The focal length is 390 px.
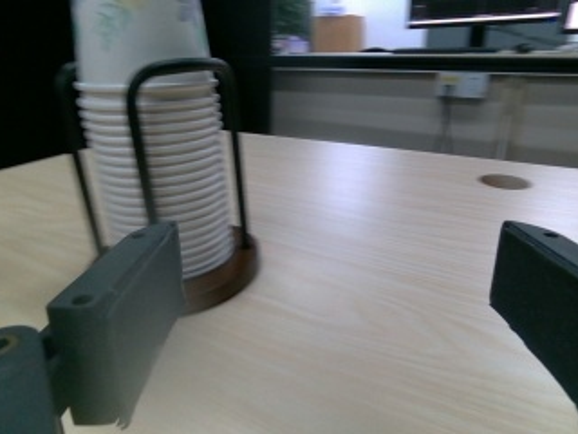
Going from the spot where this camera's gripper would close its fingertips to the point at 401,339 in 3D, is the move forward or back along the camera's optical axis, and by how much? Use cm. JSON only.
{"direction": "forward", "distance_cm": 8.0}

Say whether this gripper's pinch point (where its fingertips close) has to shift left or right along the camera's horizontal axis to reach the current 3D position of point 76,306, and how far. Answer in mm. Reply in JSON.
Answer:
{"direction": "left", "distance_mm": 46}

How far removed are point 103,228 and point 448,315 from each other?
0.27 m

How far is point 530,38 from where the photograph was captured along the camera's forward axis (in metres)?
1.56

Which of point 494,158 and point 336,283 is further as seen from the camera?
point 494,158

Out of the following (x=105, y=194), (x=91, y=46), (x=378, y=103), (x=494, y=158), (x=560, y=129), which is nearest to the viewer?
(x=91, y=46)

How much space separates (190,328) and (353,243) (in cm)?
13.2

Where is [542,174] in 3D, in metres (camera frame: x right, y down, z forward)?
(0.276, -0.046, 0.414)

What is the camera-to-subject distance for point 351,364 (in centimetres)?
17.9

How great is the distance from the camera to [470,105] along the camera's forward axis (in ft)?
4.64

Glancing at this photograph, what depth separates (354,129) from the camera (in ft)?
5.49

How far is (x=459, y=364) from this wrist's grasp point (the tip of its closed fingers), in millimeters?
108

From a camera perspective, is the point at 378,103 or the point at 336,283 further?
the point at 378,103

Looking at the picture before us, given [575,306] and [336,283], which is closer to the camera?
[575,306]

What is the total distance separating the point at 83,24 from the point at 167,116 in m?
0.06

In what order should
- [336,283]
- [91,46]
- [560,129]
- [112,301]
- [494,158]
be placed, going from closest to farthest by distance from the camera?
[112,301]
[91,46]
[336,283]
[560,129]
[494,158]

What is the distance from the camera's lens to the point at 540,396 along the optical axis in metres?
0.16

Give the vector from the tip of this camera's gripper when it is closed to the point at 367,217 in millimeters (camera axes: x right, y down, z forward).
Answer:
(53, -6, 213)

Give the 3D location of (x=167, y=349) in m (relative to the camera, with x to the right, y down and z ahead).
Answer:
(-0.059, 0.065, 0.193)

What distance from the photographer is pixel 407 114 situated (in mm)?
1541

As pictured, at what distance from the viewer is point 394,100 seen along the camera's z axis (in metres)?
1.54

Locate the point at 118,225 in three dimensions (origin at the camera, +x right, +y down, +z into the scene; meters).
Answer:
(-0.093, 0.004, 0.216)

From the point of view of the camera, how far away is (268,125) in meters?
1.49

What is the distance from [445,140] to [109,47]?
1509 mm

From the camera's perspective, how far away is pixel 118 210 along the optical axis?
0.21 metres

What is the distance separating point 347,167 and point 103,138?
30.7 cm

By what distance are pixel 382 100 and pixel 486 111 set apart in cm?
39.4
